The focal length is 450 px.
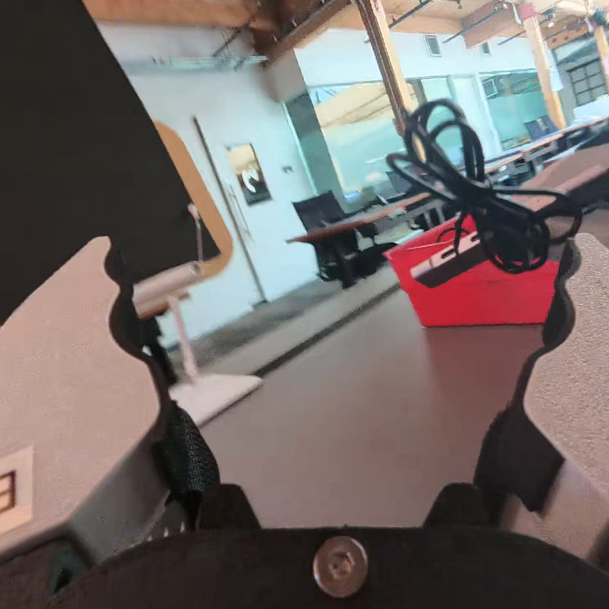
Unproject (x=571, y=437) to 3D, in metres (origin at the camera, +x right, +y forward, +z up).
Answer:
(0.040, 0.066, -0.019)

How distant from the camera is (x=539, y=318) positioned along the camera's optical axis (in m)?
0.43

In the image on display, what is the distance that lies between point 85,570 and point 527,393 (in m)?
0.07

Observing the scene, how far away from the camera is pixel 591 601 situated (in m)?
0.05

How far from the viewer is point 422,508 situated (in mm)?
266

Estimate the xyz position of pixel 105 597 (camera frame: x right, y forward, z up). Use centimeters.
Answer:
(-2.0, 5.3, -3.0)

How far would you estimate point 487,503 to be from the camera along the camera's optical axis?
242 mm

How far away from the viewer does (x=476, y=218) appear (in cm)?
17.9

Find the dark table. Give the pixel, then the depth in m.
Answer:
(360, 387), 0.457 m

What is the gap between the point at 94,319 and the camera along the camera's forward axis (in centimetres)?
9.4

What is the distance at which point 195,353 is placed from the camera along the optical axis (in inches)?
176.48

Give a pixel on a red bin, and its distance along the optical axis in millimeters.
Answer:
(477, 299), 468 millimeters

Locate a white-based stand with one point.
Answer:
[209, 392]

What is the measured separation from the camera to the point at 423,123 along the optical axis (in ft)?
0.50

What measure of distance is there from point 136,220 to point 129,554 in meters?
0.55
